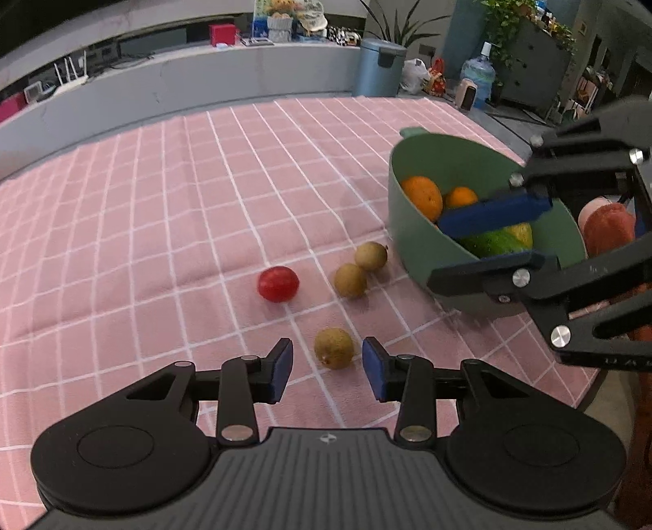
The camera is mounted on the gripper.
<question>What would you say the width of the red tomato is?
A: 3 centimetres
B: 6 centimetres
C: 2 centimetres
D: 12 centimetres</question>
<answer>A</answer>
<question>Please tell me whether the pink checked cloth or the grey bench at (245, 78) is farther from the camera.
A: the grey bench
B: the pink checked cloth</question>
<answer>A</answer>
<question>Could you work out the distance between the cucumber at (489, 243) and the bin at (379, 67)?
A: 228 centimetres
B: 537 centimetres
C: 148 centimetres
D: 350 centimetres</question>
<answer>C</answer>
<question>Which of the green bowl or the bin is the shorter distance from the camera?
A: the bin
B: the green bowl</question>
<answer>B</answer>
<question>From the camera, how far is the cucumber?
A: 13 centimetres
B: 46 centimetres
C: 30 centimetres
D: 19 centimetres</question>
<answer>D</answer>
